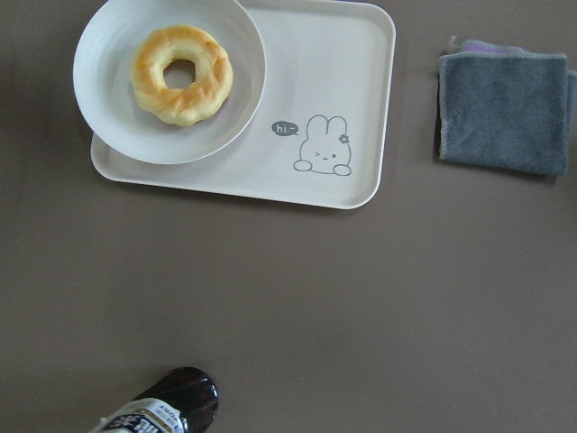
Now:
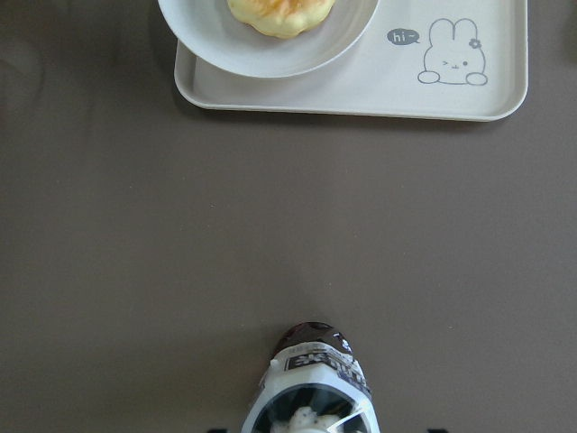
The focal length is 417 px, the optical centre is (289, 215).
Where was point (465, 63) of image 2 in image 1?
[334, 156]
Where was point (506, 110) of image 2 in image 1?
[361, 200]
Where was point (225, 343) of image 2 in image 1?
[119, 378]
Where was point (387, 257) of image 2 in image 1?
[254, 317]
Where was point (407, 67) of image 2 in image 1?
[285, 155]
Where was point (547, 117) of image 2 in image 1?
[397, 207]
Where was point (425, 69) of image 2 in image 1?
[300, 159]
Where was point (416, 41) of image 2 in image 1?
[296, 133]
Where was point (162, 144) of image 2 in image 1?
[79, 208]
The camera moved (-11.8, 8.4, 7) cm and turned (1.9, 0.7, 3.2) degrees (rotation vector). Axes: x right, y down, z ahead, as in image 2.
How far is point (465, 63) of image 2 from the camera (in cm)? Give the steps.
Match in image 1: (334, 156)
Lens distortion: small
With the camera's turn undone = (334, 156) rotated by (-1.9, -0.7, -3.2) degrees = (326, 168)
Parallax in x = 326 - 465 = -139 px
Pixels from centre = 326 - 289 = 37 px
Depth = (focal length × move right - pixels from centre × move ahead) / parallax = (417 × (-11.8) - 37 × 7) / (-139) = (-4920.6 - 259) / (-139) = -5179.6 / (-139) = 37.3 cm
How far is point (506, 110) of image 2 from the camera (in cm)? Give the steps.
Match in image 1: (361, 200)
Lens distortion: small
With the camera's turn undone = (361, 200) rotated by (-1.9, -0.7, -3.2) degrees = (355, 210)
Parallax in x = 355 - 506 = -151 px
Pixels from centre = 355 - 289 = 66 px
Depth = (focal length × move right - pixels from centre × move ahead) / parallax = (417 × (-11.8) - 66 × 7) / (-151) = (-4920.6 - 462) / (-151) = -5382.6 / (-151) = 35.6 cm
